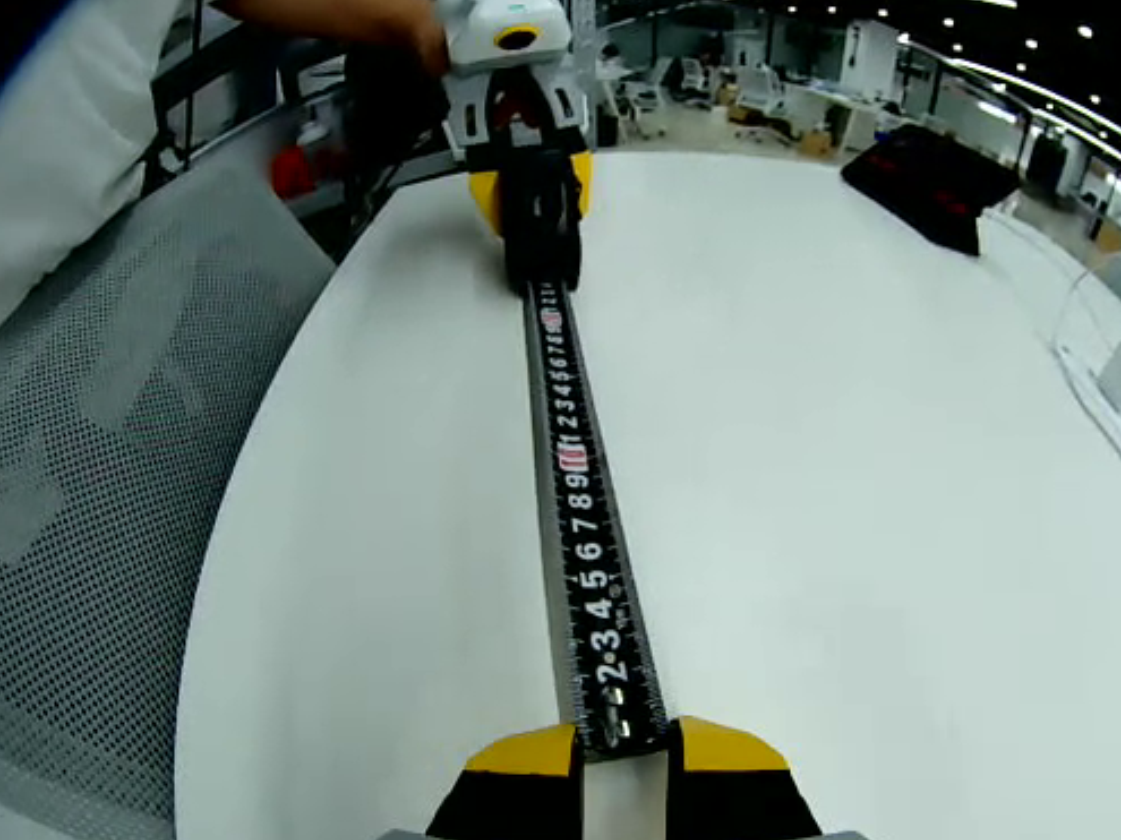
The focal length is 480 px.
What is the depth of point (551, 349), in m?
0.22
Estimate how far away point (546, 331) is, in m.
0.22
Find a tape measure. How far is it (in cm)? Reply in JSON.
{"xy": [598, 623], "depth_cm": 13.6}
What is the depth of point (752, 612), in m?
0.15
